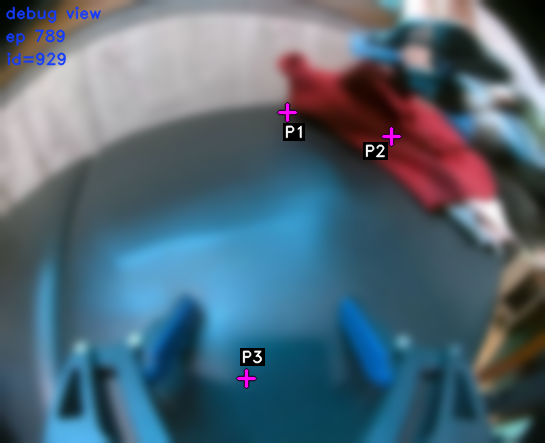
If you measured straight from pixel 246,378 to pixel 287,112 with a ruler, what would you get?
0.421 metres
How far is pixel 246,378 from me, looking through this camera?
0.100 metres
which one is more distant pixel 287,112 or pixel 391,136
Pixel 287,112
